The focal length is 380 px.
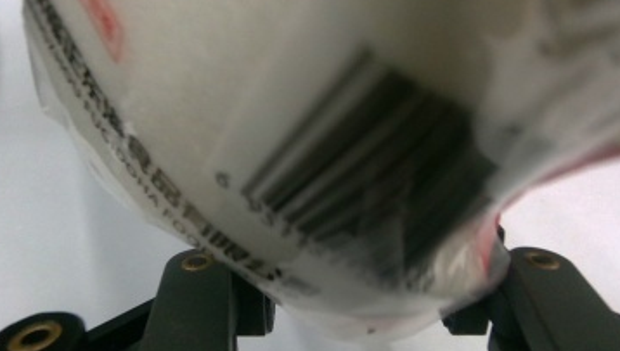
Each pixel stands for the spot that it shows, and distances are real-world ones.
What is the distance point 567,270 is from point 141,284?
0.135m

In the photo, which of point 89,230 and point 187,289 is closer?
point 187,289

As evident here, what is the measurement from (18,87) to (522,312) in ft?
0.833

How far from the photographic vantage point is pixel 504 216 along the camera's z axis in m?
0.157

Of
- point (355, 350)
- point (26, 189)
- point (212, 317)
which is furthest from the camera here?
point (26, 189)

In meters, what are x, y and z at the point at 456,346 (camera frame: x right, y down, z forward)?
(0.050, 0.059, 0.127)

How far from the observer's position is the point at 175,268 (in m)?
0.071

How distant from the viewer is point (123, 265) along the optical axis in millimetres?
146

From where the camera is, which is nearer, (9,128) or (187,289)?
(187,289)

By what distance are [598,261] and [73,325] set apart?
174 millimetres

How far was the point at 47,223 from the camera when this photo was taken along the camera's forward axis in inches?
6.19

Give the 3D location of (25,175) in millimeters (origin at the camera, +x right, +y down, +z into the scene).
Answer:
(-130, 0, 172)

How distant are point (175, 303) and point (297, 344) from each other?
0.255ft

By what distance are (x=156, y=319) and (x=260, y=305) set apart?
0.023 meters

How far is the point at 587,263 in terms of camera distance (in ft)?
0.474

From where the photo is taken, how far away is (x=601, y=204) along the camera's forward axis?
161mm

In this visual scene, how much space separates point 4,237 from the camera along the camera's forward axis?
0.154m

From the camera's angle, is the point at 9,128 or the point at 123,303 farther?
the point at 9,128

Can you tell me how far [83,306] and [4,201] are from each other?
68 millimetres

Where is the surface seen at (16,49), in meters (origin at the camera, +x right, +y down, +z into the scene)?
(-0.176, -0.076, 0.228)

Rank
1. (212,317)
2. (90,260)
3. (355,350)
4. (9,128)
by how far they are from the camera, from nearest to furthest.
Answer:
(212,317), (355,350), (90,260), (9,128)

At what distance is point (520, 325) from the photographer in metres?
0.061

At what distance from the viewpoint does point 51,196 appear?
0.165m
